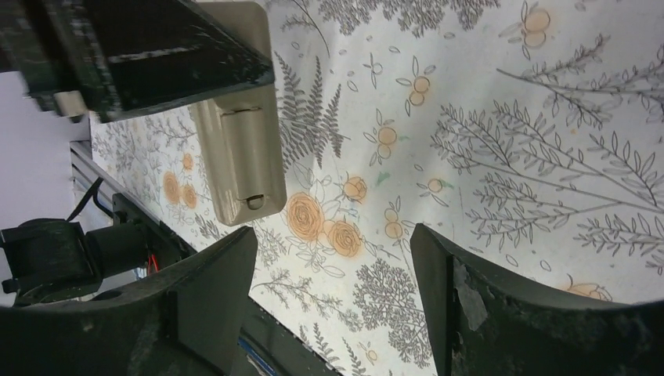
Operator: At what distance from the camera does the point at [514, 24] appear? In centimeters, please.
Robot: 16.1
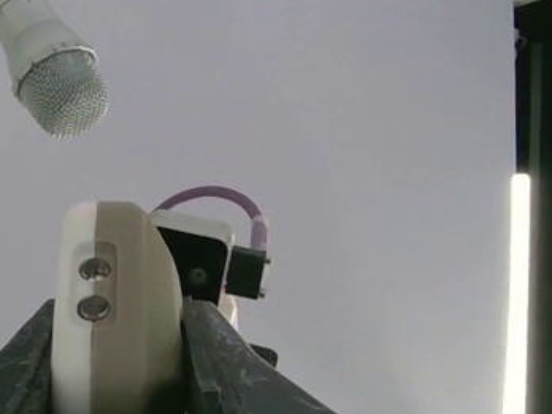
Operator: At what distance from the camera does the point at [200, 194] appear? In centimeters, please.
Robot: 82.0
